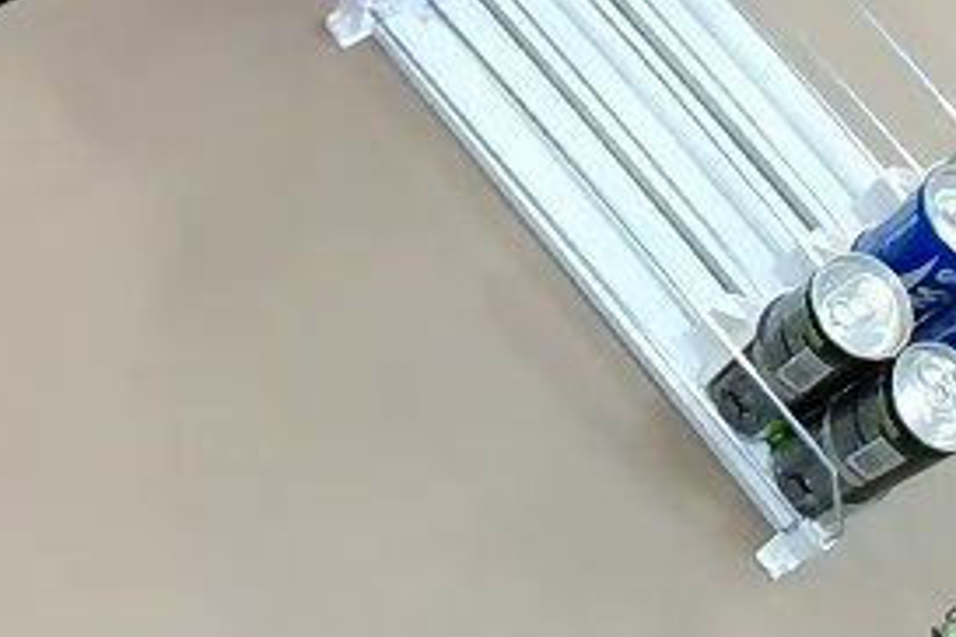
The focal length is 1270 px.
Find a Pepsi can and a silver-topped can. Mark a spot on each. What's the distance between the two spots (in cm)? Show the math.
Pepsi can: pixel (954, 229), depth ≈ 55.7 cm
Silver-topped can: pixel (845, 323), depth ≈ 54.1 cm
Difference across the image ≈ 7.3 cm
Depth difference = 55.7 − 54.1 = 1.6 cm
Total distance = √(difference across the image² + depth difference²) = √(7.3² + 1.6²) = 7.5 cm
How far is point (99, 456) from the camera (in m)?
0.553
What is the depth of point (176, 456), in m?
0.563
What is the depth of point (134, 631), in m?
0.527
